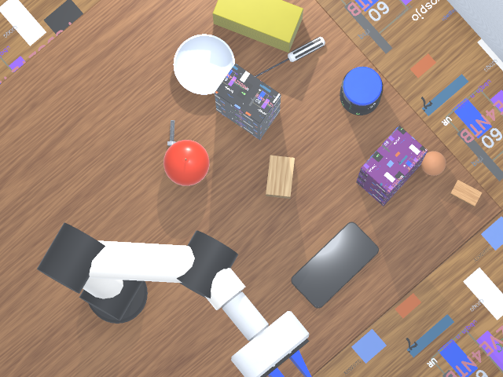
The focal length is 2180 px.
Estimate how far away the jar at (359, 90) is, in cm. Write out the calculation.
Actual size ≈ 7.0 cm
Edge pixels: (341, 86), (380, 95)
Size in pixels = sqrt((380 - 341)^2 + (95 - 86)^2) = 40 px
Depth = focal length * actual size / size in pixels = 2180 * 7.0 / 40 = 381.5 cm
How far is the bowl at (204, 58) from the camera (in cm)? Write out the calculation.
Actual size ≈ 10.5 cm
Edge pixels: (184, 87), (218, 38)
Size in pixels = sqrt((218 - 184)^2 + (87 - 38)^2) = 60 px
Depth = focal length * actual size / size in pixels = 2180 * 10.5 / 60 = 381.5 cm
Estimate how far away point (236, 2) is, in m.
3.757
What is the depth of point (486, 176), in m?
4.518
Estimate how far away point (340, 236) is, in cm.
378.1
